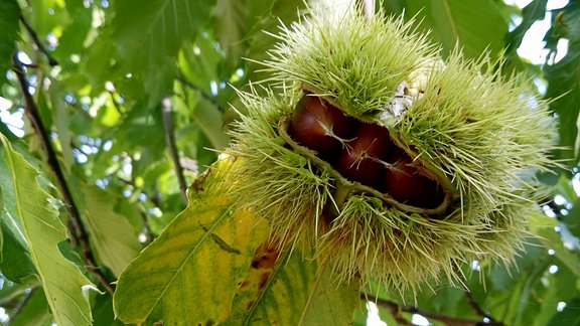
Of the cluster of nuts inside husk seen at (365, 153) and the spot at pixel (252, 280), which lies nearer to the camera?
the cluster of nuts inside husk seen at (365, 153)
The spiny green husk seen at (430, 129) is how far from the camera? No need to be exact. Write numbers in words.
twenty-seven centimetres
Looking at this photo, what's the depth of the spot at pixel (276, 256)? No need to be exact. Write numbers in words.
thirty-two centimetres
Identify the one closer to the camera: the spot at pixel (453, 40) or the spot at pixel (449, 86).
the spot at pixel (449, 86)
